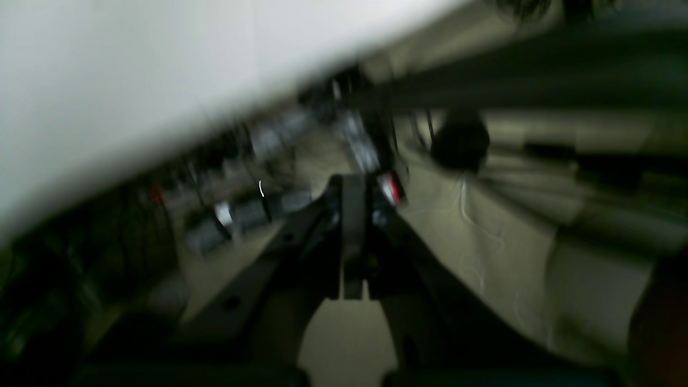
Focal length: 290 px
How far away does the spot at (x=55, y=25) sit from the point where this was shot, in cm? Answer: 10.4 centimeters
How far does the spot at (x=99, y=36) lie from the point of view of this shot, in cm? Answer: 10.8 centimeters
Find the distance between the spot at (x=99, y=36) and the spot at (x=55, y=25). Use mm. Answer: 14 millimeters
